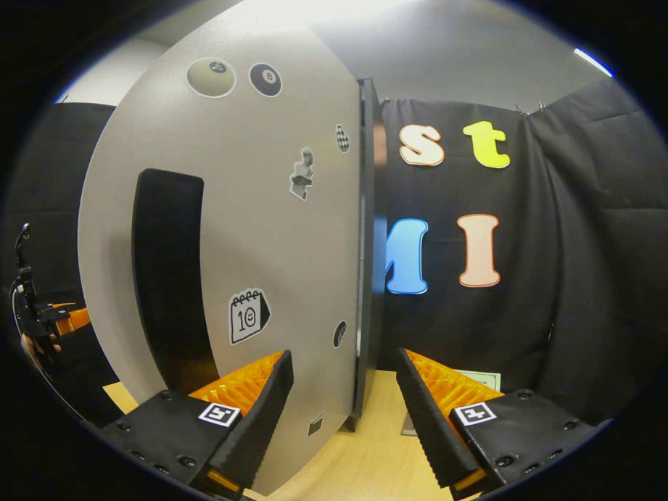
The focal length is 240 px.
Question: Given the surface at (x=344, y=353) and the flat grey stickered cabinet door at (x=285, y=237), return the one farther from the camera.
Answer: surface at (x=344, y=353)

Question: Given the surface at (x=244, y=159) and the surface at (x=423, y=88), return the one farther from the camera.
Answer: surface at (x=423, y=88)

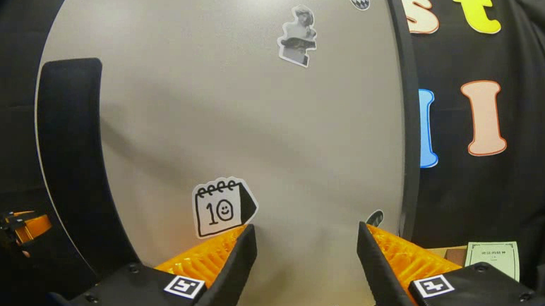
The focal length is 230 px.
Question: Given the pale grey sticker-dotted cabinet door at (x=248, y=108) and the surface at (x=493, y=96), return the one farther from the camera.
Answer: surface at (x=493, y=96)

Question: Given the surface at (x=442, y=245) and the surface at (x=303, y=18), return the one farther from the camera.
Answer: surface at (x=442, y=245)

